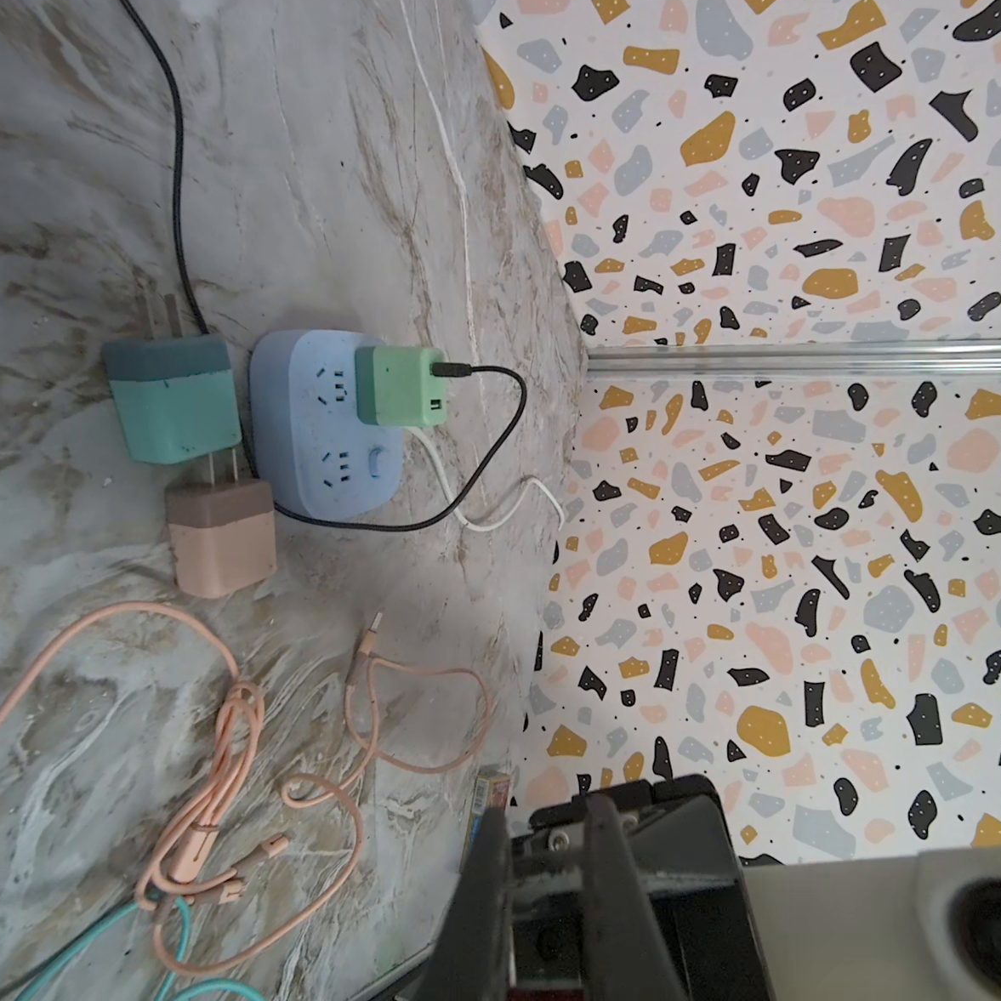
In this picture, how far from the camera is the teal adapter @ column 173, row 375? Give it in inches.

roughly 8.9 in

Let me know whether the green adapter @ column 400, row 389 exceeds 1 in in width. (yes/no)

yes

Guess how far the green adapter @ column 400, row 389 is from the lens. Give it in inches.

roughly 12.4 in

